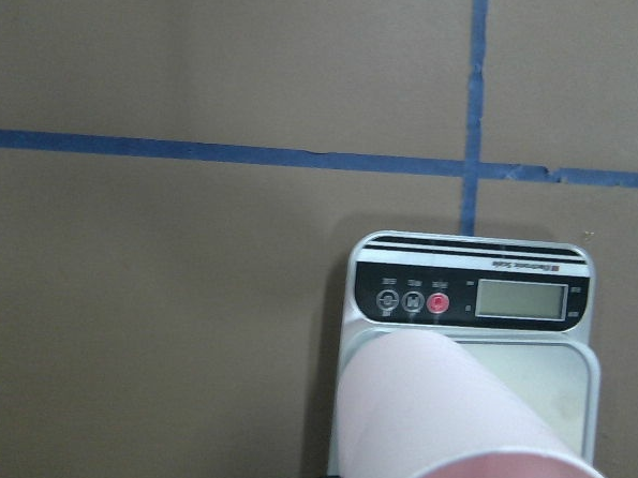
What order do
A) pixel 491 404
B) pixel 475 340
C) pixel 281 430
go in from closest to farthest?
pixel 491 404 → pixel 475 340 → pixel 281 430

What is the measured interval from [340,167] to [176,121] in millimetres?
98

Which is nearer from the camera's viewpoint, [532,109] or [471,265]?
[471,265]

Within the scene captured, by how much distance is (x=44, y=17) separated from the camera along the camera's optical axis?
27.1 centimetres

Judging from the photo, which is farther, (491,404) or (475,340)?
(475,340)

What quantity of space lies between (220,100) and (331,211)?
3.57 inches

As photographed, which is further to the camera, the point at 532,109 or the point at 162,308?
the point at 532,109

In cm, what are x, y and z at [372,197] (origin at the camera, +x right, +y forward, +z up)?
(3.2, 29.8, 2.5)

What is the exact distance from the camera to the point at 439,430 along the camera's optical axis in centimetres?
14.7

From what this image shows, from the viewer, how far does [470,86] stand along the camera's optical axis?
0.303m

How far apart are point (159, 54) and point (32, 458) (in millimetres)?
240

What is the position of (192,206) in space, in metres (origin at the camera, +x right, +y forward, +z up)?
(-0.073, 0.285, 0.019)

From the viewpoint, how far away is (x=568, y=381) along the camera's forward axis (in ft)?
0.916

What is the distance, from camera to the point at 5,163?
0.271m

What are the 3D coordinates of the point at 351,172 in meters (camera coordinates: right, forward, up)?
(0.019, 0.296, 0.040)

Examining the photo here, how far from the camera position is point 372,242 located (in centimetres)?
27.8

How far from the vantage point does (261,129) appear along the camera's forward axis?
288 millimetres

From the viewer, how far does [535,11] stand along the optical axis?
307 mm

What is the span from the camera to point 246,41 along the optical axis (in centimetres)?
28.6

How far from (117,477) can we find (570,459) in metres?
0.246

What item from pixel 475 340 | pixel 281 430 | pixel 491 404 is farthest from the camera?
pixel 281 430

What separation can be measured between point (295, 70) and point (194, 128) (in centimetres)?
6.7

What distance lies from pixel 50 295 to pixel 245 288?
0.354ft
